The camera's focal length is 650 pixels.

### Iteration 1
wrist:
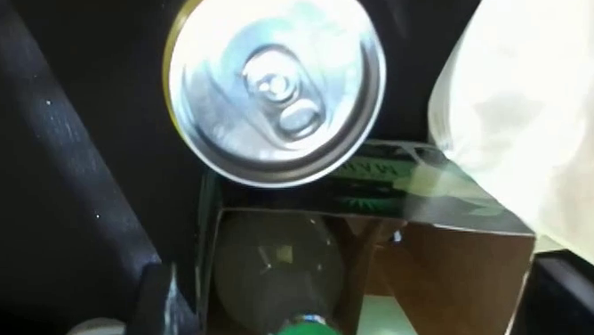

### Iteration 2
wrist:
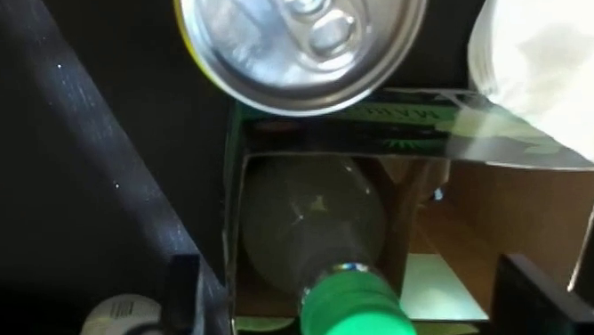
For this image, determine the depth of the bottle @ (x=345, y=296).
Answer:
15.5 cm
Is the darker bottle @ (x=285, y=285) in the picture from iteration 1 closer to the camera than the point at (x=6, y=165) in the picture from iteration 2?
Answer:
yes
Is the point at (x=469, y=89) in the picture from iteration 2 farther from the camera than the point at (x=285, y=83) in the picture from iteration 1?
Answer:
yes
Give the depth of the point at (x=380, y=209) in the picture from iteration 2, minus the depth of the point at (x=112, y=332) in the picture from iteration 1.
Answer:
-11.4 cm
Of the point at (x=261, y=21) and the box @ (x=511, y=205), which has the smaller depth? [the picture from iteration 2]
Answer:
the point at (x=261, y=21)
